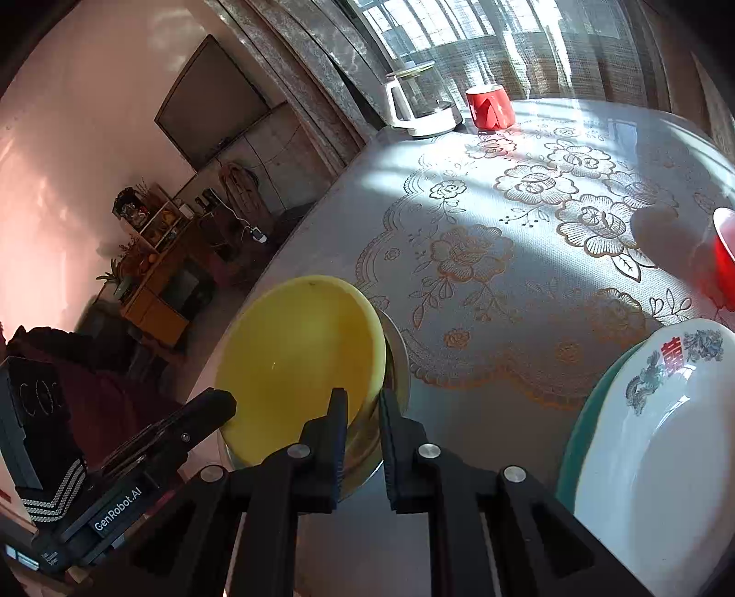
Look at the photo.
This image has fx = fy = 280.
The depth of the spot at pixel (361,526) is 167 mm.
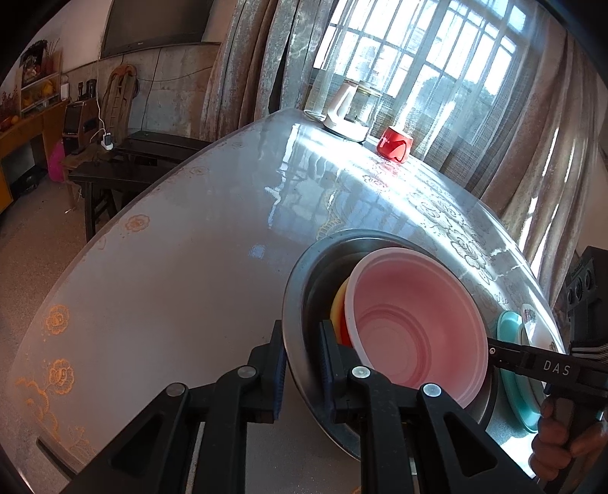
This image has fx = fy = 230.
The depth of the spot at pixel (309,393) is 91 mm.
